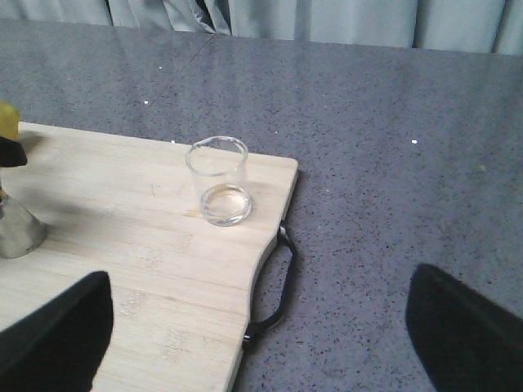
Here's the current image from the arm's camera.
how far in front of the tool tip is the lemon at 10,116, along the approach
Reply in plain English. Along the tool axis, the lemon at 10,116 sits beyond the tool tip by 305 mm.
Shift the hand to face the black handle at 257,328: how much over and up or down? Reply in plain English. Aligning the claw with the black handle at 257,328 in the gripper's frame takes 4 mm to the left and 113 mm down.
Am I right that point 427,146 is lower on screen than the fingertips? No.
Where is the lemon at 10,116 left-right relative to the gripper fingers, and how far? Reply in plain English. The left/right displacement of the lemon at 10,116 relative to the tool tip is 249 mm to the left.
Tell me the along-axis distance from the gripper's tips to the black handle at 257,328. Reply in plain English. Along the gripper's pointing direction, the black handle at 257,328 lies ahead of the fingertips by 122 mm.
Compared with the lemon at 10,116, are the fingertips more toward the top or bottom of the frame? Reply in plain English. The fingertips are closer to the bottom edge than the lemon at 10,116.
